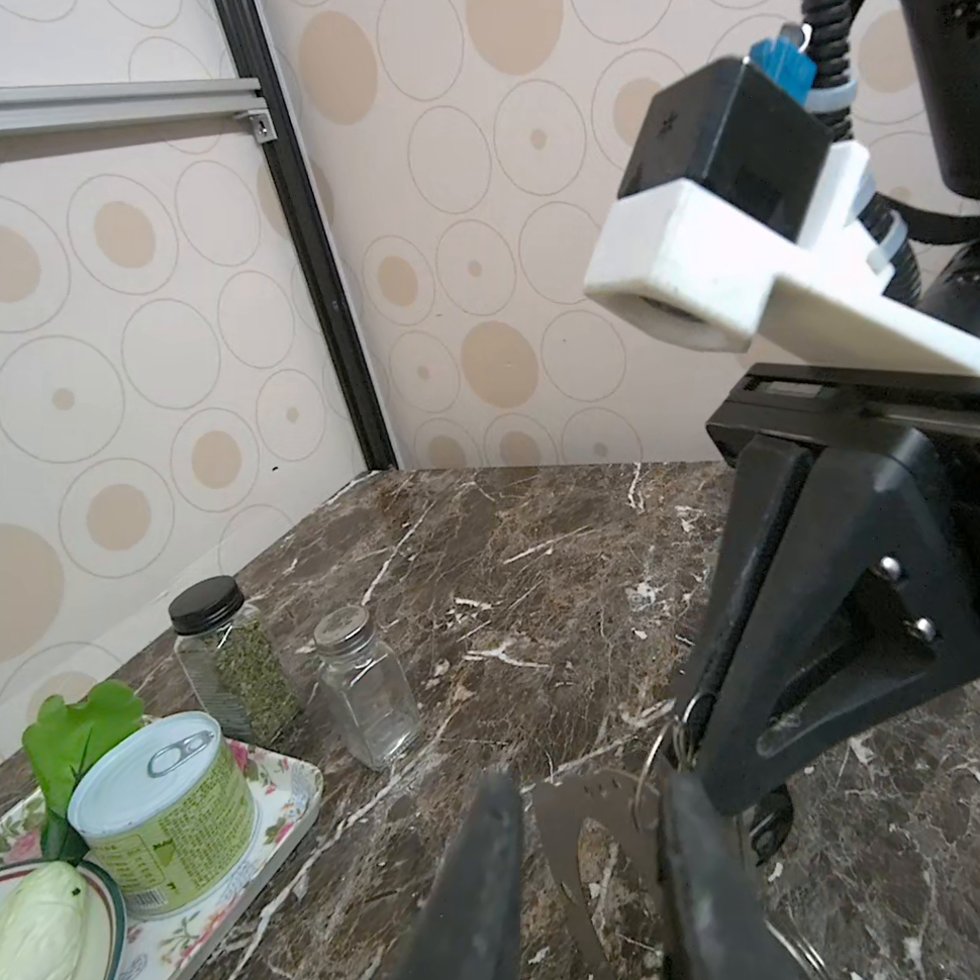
Question: Would the centre of the photo get closer to the dark-lidded jar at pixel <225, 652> if the dark-lidded jar were nudged slightly rightward?
1. no 2. yes
Answer: 2.

Question: Would a gripper entering from the right border of the photo reach the dark-lidded jar sooner than one entering from the left border?
1. yes 2. no
Answer: 2.

Question: Suppose two copies of the floral tray at pixel <172, 943> slid sideways at the same speed in opposite directions. Which way, left or right, is the one that exits the photo first going?
1. left 2. right
Answer: 1.

